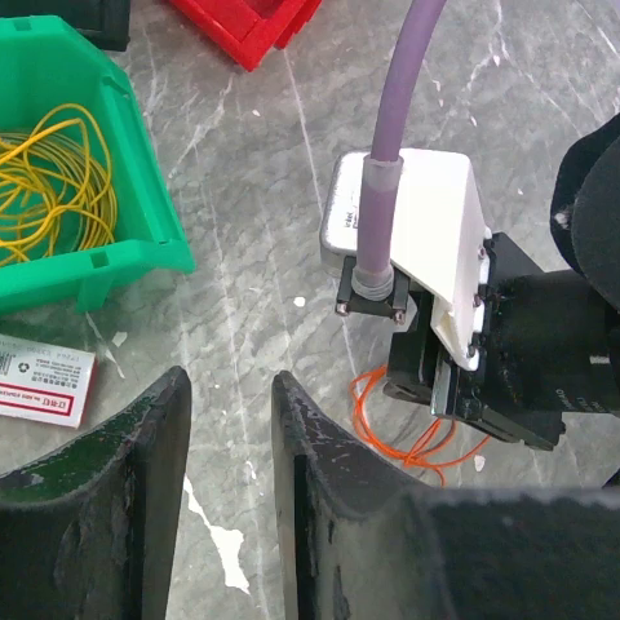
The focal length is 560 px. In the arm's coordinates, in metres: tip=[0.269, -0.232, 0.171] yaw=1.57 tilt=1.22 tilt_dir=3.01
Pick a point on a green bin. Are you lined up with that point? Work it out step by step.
Green bin: pixel (16, 65)
Going straight down, the gripper lands at: (136, 433)
Offset right in the picture ≈ -0.078 m
Offset up in the picture ≈ 0.159 m
Picture right, in the arm's axes = (cos(yaw), sin(yaw)) = (cos(1.57), sin(1.57)) = (0.001, 1.000)
Picture up, in the arm's axes = (-sin(yaw), cos(yaw)) = (-1.000, 0.001)
Move = offset right × picture right + offset up × picture up = -0.078 × (0.001, 1.000) + 0.159 × (-1.000, 0.001) = (-0.159, -0.078) m
Target = tip + move = (0.269, -0.232) + (-0.159, -0.078) = (0.110, -0.310) m
Distance to move = √((-0.159)² + (-0.078)²) = 0.177 m
Lined up (within 0.02 m)? 0.177 ≥ 0.02, so no
